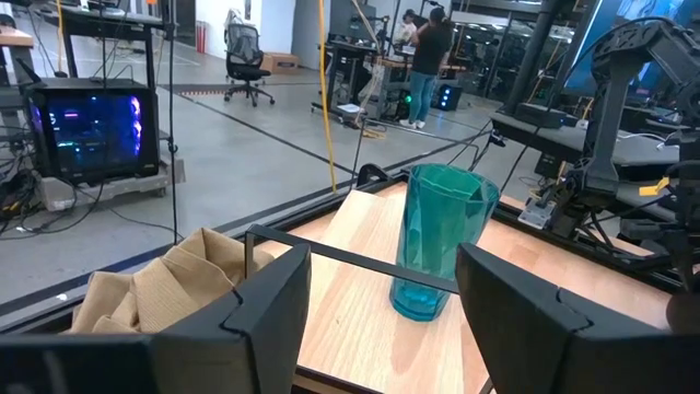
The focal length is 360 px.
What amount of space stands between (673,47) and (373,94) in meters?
4.448

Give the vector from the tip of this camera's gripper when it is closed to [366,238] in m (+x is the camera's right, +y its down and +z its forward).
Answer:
(0.011, 0.038, 0.421)

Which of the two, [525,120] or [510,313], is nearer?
[510,313]

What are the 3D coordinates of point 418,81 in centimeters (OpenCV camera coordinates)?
(84.7, -152.6, 454.6)

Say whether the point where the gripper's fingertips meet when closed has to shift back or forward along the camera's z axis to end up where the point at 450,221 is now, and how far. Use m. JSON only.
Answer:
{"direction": "forward", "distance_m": 0.216}

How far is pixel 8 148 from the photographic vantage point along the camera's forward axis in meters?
2.023

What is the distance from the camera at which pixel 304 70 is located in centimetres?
622.9

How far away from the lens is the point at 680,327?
0.495 m

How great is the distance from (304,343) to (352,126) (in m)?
4.401

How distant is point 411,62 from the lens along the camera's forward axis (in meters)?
4.624

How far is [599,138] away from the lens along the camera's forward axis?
2.133ft

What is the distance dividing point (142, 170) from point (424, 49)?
3501 millimetres

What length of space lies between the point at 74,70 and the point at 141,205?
3.301ft

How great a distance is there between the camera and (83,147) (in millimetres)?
1898

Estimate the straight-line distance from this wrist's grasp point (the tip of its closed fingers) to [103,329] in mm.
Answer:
269

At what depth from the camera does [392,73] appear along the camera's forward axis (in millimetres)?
4820

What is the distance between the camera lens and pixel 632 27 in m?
0.593

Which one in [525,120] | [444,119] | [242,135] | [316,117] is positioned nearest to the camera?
[525,120]

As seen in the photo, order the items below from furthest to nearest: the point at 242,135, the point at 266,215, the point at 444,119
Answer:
the point at 444,119, the point at 242,135, the point at 266,215

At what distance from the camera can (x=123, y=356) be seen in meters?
0.035

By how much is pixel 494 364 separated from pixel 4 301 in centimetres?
192.2

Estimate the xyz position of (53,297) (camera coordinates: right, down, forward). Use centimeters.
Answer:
(-121.6, 39.4, 141.9)

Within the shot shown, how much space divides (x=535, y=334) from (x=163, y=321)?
295 mm

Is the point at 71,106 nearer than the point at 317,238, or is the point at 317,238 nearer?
the point at 317,238

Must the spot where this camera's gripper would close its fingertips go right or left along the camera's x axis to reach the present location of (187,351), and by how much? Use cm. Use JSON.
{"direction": "left", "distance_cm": 2.9}

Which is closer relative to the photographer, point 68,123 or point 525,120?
point 525,120

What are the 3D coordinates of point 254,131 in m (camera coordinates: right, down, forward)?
(-1.049, -0.727, 3.772)
